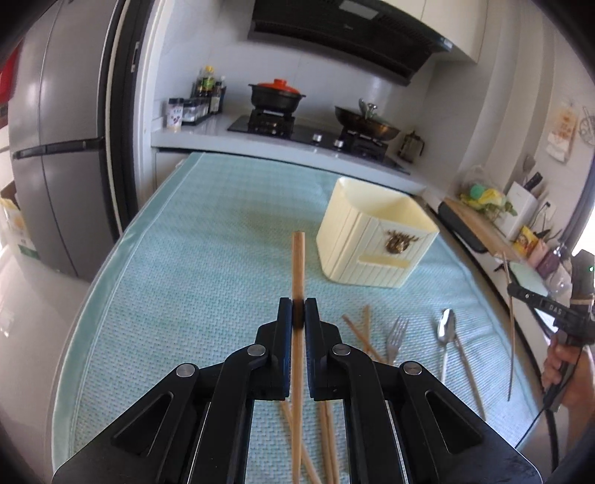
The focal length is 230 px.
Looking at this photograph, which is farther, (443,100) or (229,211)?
(443,100)

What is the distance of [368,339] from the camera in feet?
0.904

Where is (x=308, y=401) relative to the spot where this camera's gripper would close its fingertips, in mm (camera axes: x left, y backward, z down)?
(-13, -68, 126)

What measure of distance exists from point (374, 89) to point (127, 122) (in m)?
1.196

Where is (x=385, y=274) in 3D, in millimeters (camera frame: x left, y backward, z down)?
(-142, -343, 45)

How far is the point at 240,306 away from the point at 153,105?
696 millimetres

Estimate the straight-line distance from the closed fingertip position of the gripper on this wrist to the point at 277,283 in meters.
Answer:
0.193

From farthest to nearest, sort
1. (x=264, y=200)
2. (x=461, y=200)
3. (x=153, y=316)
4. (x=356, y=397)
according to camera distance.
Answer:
(x=461, y=200), (x=264, y=200), (x=153, y=316), (x=356, y=397)

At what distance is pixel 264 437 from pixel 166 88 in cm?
92.8

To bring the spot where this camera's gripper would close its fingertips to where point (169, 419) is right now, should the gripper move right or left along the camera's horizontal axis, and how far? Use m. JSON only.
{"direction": "left", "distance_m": 0.033}

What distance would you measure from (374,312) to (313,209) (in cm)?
28.1

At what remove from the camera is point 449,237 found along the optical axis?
624mm

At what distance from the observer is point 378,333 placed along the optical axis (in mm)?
289

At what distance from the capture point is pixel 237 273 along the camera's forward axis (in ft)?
1.044

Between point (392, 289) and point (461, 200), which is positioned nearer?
point (392, 289)

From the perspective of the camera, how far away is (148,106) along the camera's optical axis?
48.9 centimetres

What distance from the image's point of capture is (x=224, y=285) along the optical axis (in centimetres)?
29.4

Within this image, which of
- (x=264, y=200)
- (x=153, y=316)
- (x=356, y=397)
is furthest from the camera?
(x=264, y=200)

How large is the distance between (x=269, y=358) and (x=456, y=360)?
1.189 feet

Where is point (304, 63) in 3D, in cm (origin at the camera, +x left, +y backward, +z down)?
(-4.4, -90.8, -94.2)

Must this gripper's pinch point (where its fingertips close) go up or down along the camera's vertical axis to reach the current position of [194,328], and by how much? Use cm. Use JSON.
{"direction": "down", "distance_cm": 5.8}

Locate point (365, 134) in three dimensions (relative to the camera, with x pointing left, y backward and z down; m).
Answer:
(-0.293, -0.853, -0.469)

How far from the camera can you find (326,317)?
296mm

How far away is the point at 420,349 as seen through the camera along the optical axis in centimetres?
27.8

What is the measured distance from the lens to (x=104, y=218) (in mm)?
660

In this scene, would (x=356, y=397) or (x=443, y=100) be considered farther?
(x=443, y=100)

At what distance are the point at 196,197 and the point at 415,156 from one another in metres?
1.206
